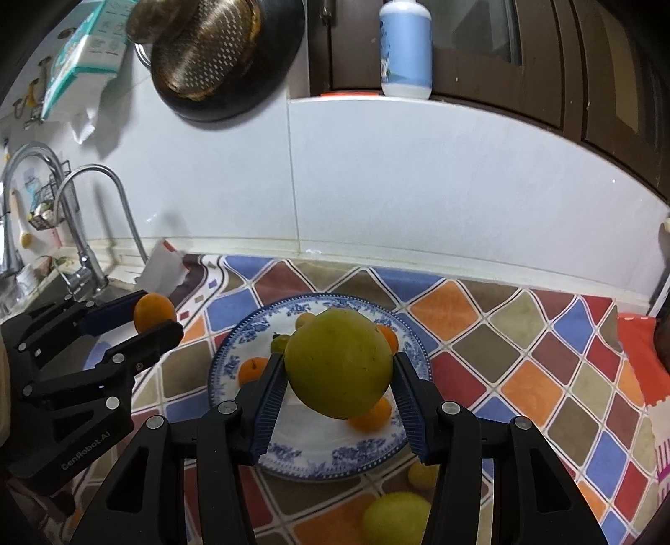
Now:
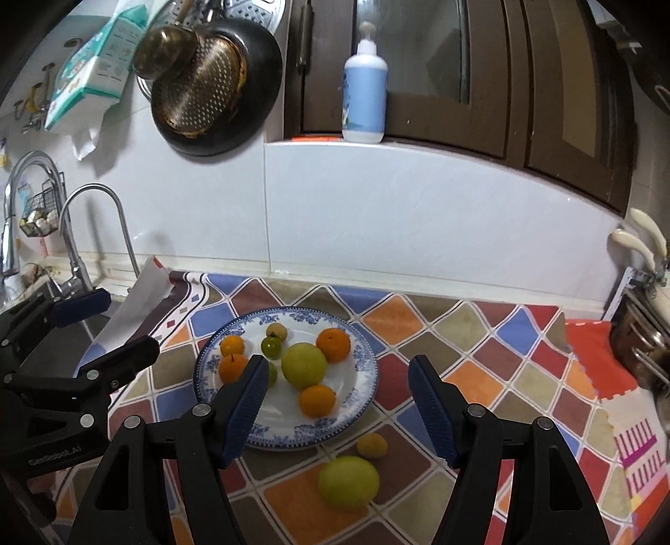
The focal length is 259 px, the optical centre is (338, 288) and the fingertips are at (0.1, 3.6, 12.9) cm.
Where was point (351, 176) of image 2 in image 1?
[397, 136]
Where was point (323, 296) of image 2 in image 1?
[363, 281]
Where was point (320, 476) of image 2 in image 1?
[364, 516]
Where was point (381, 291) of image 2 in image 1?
[432, 276]
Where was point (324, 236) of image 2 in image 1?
[364, 208]
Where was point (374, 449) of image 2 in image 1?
[428, 478]
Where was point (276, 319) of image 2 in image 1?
[307, 309]
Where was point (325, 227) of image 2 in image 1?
[366, 197]
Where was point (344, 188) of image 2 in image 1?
[388, 152]
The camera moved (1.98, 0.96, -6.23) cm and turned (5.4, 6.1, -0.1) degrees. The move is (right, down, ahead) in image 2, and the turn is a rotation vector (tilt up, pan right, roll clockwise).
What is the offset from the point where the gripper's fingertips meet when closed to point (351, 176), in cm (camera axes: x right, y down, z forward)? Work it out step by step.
In image 1: (397, 136)
Lens distortion: too large to triangulate
Estimated depth ≈ 32.2 cm
Right of the camera ≈ 1.8 cm
Down from the camera ≈ -14.9 cm
Offset = (right, down, depth) - fingertips = (1.8, -14.9, 32.2) - (0.1, 3.6, 12.9) = (1.7, -18.5, 19.3) cm
If I closed now, would that point be between the fingertips? no
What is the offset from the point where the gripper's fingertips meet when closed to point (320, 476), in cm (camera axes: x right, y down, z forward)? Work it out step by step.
In image 1: (364, 516)
Lens distortion: too large to triangulate
Estimated depth ≈ 16.9 cm
Right of the camera ≈ -1.5 cm
Down from the camera ≈ 15.3 cm
Offset = (right, down, depth) - fingertips = (-1.5, 15.3, 16.9) - (0.1, 3.6, 12.9) = (-1.6, 11.7, 4.0) cm
If I closed now, would that point be between the fingertips? no
